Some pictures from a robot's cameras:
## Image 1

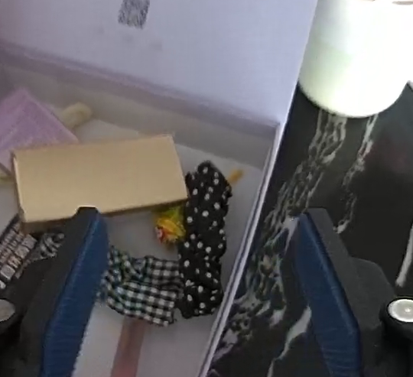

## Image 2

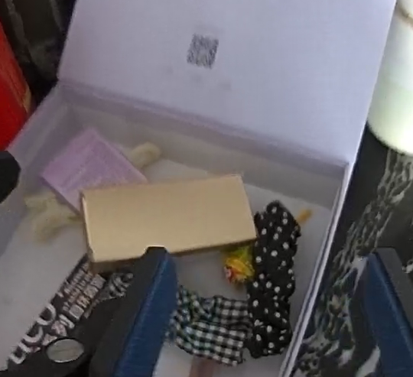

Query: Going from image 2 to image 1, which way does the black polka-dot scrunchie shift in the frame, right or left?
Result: left
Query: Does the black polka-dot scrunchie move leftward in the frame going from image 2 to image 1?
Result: yes
